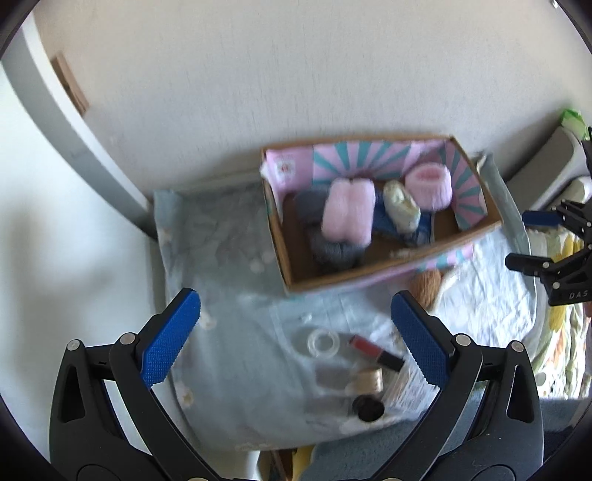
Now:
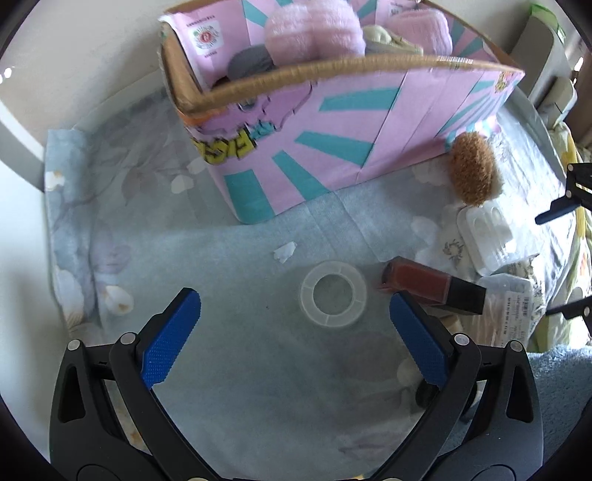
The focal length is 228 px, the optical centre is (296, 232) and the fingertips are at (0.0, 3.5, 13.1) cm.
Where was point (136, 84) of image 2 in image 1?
[227, 178]
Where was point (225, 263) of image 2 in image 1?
[275, 316]
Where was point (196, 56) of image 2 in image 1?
[276, 182]
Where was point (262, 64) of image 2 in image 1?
[317, 214]
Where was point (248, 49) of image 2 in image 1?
[311, 191]
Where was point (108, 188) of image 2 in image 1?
[201, 248]
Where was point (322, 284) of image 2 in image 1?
[320, 337]
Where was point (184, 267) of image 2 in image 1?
[252, 313]
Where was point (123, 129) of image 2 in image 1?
[213, 204]
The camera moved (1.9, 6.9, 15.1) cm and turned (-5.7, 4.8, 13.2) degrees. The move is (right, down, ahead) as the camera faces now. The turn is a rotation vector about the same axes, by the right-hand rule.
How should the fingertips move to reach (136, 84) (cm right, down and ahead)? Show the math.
Match in image 1: (227, 178)
Lens distortion: too large to triangulate
Depth by eye ≈ 15.9 cm
Right of the camera ≈ -17.1 cm
Down from the camera ≈ -15.9 cm
Offset = (right, down, depth) - fingertips = (-17.1, -15.9, 15.9) - (0.0, 3.5, 13.1) = (-17.1, -19.4, 2.8) cm
Would closing now pinch that exact spot? no
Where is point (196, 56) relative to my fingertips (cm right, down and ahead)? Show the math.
Match in image 1: (276, 182)
Lens distortion: too large to triangulate
Depth by eye ≈ 14.4 cm
Right of the camera ≈ -9.0 cm
Down from the camera ≈ -15.8 cm
Offset = (right, down, depth) - fingertips = (-9.0, -15.8, 14.4) - (0.0, 3.5, 13.1) = (-9.0, -19.3, 1.3) cm
Would closing now pinch that exact spot? no
